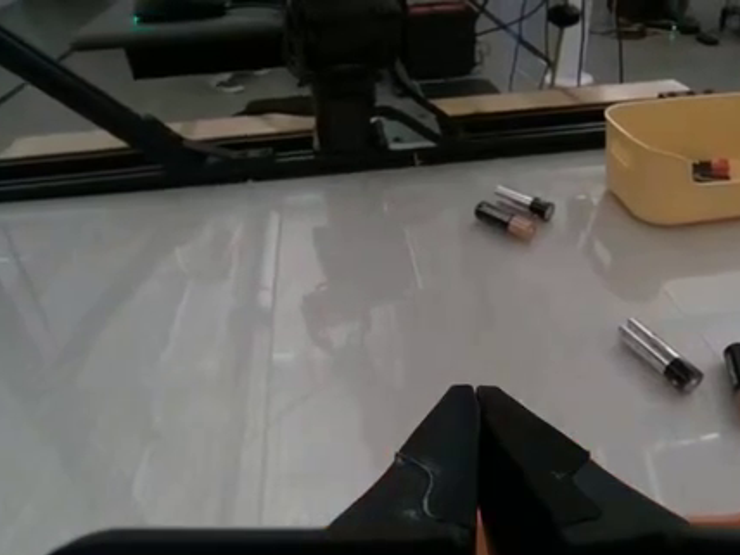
Tell the distance of the fingers tips to the yellow tray at pixel (709, 168). Give it in inches. Leave out the unit.
Answer:
17
